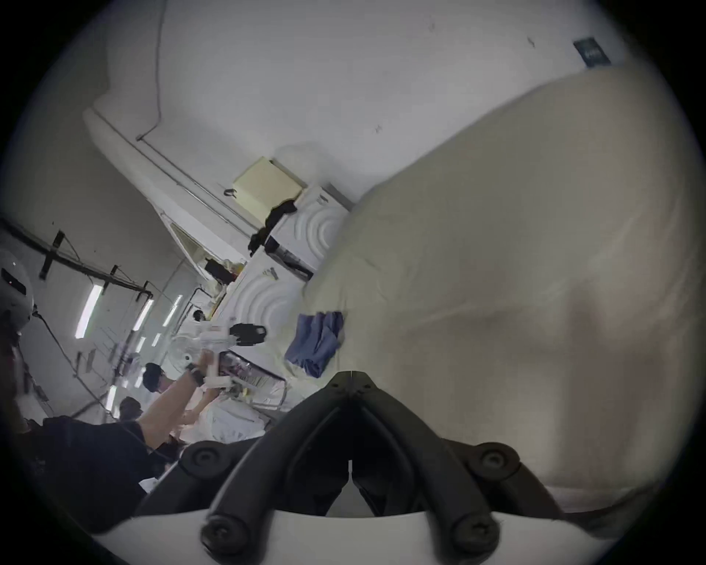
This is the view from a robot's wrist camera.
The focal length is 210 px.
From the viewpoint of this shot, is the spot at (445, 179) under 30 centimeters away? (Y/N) N
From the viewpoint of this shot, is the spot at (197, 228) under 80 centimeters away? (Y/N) N
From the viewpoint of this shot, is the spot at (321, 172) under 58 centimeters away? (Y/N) N
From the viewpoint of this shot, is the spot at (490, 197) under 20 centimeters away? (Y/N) N
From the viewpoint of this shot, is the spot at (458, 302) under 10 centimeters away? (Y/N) N
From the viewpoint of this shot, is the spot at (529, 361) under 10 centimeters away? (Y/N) N
